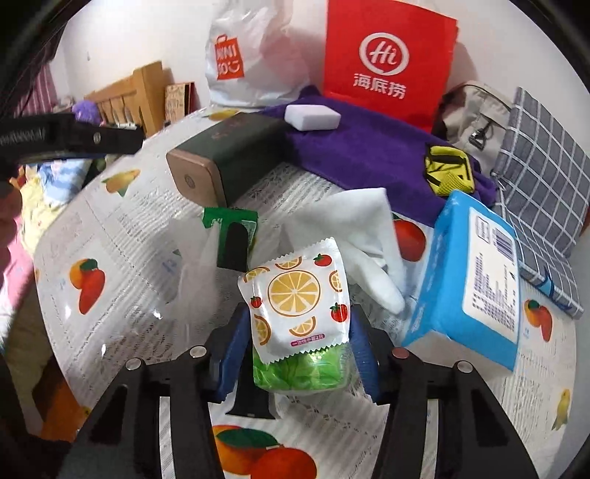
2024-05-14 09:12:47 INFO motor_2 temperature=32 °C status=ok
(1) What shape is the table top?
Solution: Round
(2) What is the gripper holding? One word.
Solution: Packet
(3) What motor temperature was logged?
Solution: 32 °C
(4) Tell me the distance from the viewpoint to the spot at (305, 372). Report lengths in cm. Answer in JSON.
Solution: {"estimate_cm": 11.1}
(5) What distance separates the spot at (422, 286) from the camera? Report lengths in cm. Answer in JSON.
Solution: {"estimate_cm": 18.6}
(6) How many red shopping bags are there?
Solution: There is one red shopping bag.
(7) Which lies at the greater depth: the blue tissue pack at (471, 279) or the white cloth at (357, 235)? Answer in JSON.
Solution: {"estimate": "white cloth"}
